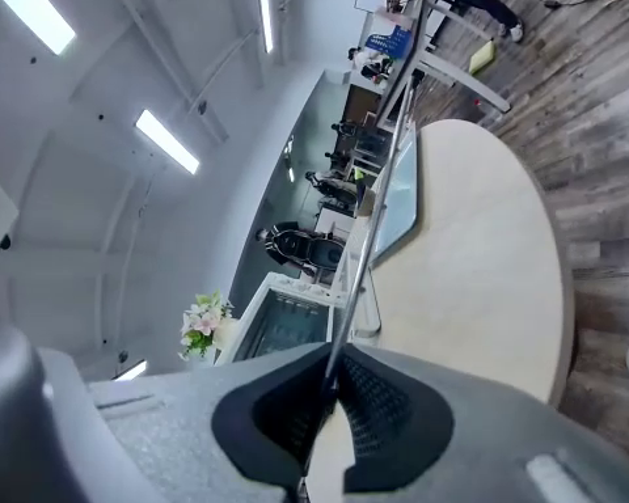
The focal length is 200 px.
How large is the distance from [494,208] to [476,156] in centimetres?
9.0

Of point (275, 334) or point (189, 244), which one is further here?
point (189, 244)

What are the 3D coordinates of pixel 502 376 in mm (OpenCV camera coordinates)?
(144, 102, 99)

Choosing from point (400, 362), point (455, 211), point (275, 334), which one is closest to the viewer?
point (400, 362)

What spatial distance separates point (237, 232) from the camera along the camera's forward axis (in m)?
3.671

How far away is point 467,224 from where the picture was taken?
194 mm

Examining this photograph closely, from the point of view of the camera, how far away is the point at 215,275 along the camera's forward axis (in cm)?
366.2

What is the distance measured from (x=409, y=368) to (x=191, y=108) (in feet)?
12.377

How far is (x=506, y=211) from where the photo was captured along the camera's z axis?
133mm

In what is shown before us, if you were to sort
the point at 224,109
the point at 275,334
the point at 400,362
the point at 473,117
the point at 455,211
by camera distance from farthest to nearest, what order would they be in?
the point at 224,109 > the point at 473,117 > the point at 275,334 > the point at 455,211 > the point at 400,362

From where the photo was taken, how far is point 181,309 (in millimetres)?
3487

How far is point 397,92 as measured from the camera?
1068mm

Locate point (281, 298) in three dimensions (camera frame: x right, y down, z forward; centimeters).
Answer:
(-11.1, 15.2, 64.1)

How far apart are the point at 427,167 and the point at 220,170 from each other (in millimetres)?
4156

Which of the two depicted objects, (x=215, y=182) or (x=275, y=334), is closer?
(x=275, y=334)

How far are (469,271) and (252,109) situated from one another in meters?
4.924

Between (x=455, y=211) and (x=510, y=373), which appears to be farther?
(x=455, y=211)

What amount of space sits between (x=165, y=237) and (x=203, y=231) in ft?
2.421

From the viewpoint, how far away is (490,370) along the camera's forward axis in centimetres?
11.3

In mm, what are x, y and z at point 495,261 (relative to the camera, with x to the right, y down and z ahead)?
(168, 10, 139)

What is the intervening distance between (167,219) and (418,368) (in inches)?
153.93

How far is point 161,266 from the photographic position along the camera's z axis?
10.270 ft

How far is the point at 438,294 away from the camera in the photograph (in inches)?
8.92
